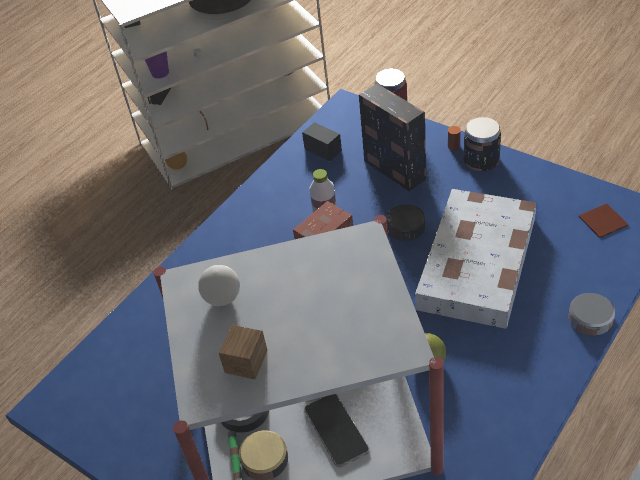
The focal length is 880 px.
The box @ 393,136 lies at roughly 6 feet from the camera.
The image puts the can @ 405,222 at a depth of 6 feet.
Comparing how far the block @ 243,351 and the spot at pixel 295,246 are from the camera, the nearer is the block @ 243,351.
